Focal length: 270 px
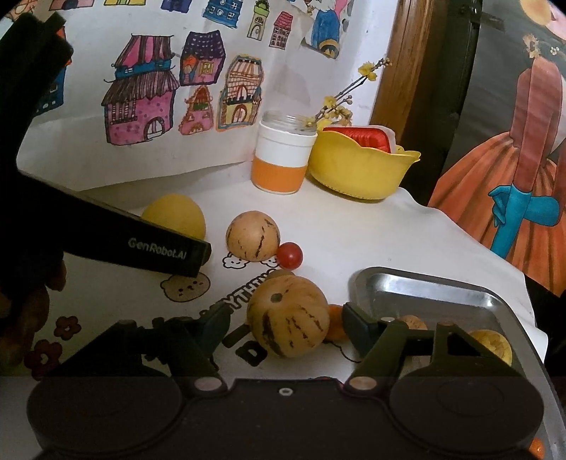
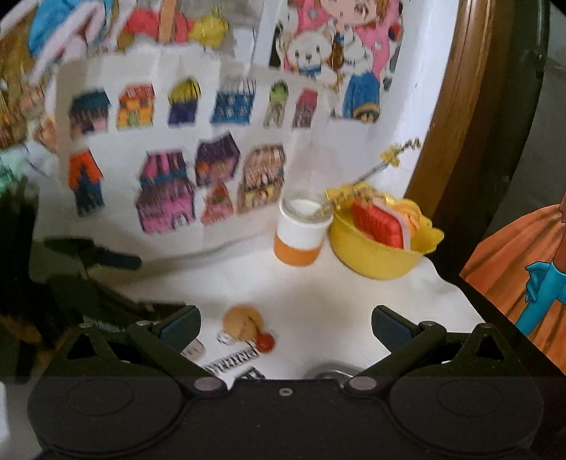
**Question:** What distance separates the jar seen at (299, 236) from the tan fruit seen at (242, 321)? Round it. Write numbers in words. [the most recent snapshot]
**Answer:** Six inches

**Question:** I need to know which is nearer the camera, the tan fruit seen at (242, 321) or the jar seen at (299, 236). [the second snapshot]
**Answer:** The tan fruit

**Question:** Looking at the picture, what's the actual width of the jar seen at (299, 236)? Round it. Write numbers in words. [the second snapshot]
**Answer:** Three inches

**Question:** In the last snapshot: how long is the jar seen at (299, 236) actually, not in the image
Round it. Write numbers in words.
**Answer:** Five inches

